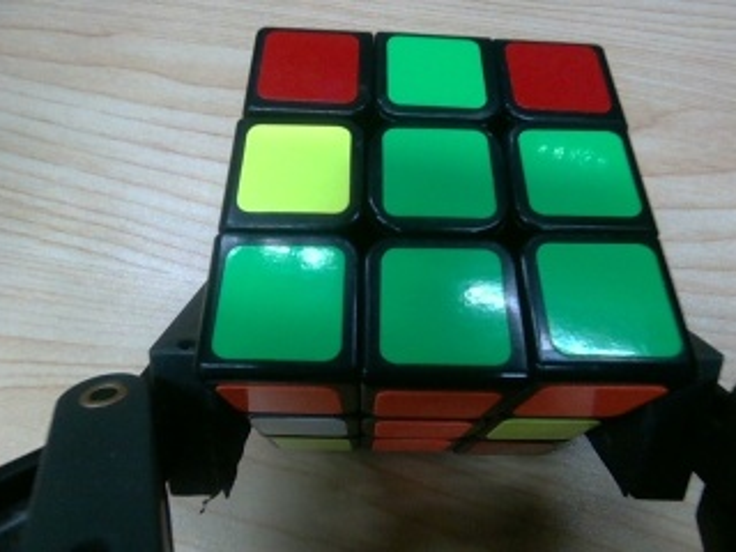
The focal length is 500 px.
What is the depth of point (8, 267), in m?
0.132
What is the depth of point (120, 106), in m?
0.159
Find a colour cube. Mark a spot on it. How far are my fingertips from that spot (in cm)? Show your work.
Where the fingertips would meet: pixel (397, 304), depth ≈ 11.2 cm
Colour cube: pixel (442, 313), depth ≈ 5.4 cm
Forward = object depth − fingertip depth = 5.4 − 11.2 = -5.8 cm
Right of the fingertips ≈ 0.0 cm
Down from the fingertips ≈ -0.2 cm
Straight-line distance = √(forward² + right² + down²) = √((-5.8)² + 0.0² + (-0.2)²) = 5.8 cm
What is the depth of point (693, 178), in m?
0.134
